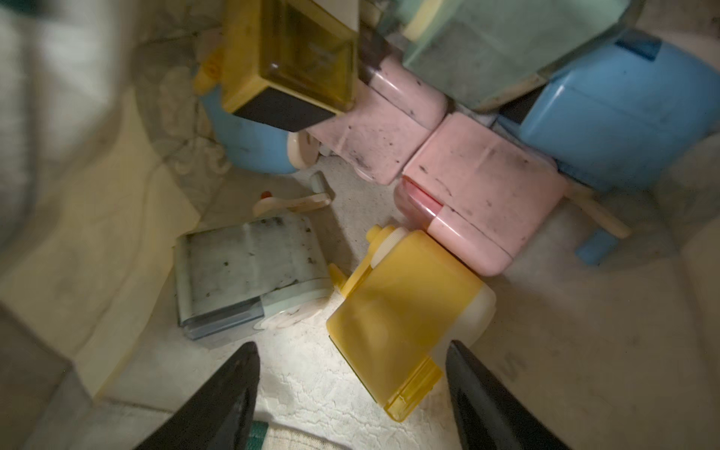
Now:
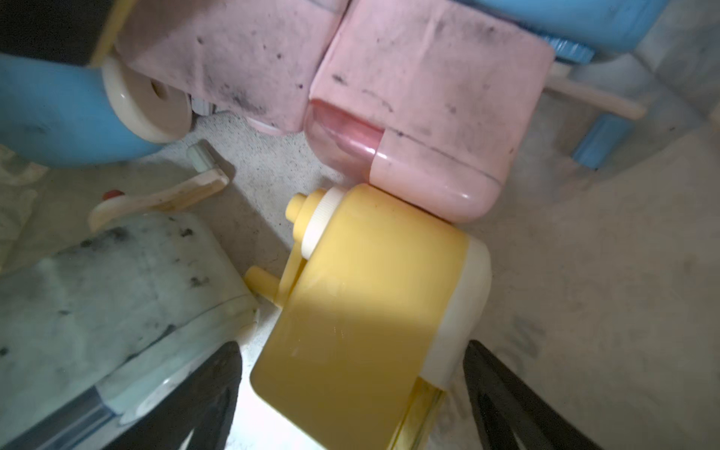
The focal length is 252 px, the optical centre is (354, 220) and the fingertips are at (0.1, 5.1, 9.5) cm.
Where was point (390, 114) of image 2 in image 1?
[449, 197]
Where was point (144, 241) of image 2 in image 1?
[289, 228]
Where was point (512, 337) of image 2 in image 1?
[501, 365]
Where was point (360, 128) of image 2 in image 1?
[429, 199]
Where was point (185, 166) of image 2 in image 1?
[304, 185]
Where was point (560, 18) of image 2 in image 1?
[579, 163]
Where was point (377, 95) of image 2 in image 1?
[443, 184]
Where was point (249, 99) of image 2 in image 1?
[364, 161]
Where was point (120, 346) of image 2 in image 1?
[273, 281]
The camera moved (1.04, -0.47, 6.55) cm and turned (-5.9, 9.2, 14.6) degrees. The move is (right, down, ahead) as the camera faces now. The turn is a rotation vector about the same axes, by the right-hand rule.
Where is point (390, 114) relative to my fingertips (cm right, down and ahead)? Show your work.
In image 1: (449, 197)
Lens distortion: small
Without the rotation = (449, 197) rotated by (5.9, -9.2, -14.6) degrees = (395, 155)
Parallax in y = 155 - 114 = 41 px
Pixels from centre = 155 - 220 = -65 px
Depth = (focal length * move down - pixels from centre * move ahead) / parallax = (252 * (-0.47) - (-65) * 6.55) / 41 = (-118.44 - (-425.75)) / 41 = 307.31 / 41 = 7.5 cm
Right of the camera: about 1.1 cm
Down from the camera: about -2.9 cm
From the fingertips = (right, down, depth) - fingertips = (1.1, -2.9, 7.5) - (0.1, 5.1, 9.5) = (1.0, -8.0, -2.0) cm
Between the fingers? no
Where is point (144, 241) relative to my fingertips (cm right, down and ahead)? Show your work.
In image 1: (289, 228)
Lens distortion: small
Without the rotation = (289, 228) rotated by (5.9, -9.2, -14.6) degrees = (245, 224)
Parallax in x = 245 - 144 = 101 px
Pixels from centre = 245 - 354 = -109 px
Depth = (focal length * move right - pixels from centre * move ahead) / parallax = (252 * 1.04 - (-109) * 6.55) / 101 = (262.08 - (-713.95)) / 101 = 976.03 / 101 = 9.7 cm
Right of the camera = (x - centre x) * depth / focal length = (144 - 354) * 9.7 / 252 = -8.1 cm
Down from the camera = (y - centre y) * depth / focal length = (241 - 220) * 9.7 / 252 = 0.8 cm
From the fingertips = (right, down, depth) - fingertips = (-8.1, 0.8, 9.7) - (0.1, 5.1, 9.5) = (-8.2, -4.3, 0.2) cm
Between the fingers? no
